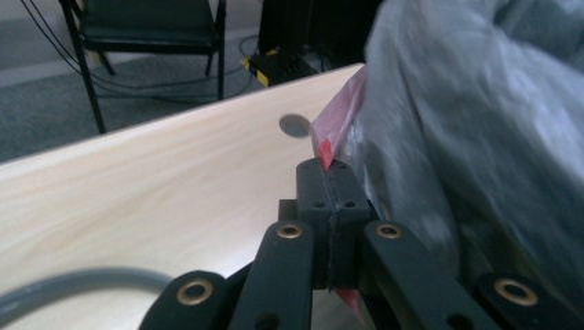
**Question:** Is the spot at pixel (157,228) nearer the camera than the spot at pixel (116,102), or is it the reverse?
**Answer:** The spot at pixel (157,228).

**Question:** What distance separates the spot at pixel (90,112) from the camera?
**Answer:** Approximately 116.6 cm.

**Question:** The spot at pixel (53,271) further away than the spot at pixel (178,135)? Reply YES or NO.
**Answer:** NO.

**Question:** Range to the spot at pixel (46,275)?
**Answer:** Approximately 25.1 cm.

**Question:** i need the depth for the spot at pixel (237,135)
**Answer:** Approximately 39.8 cm.

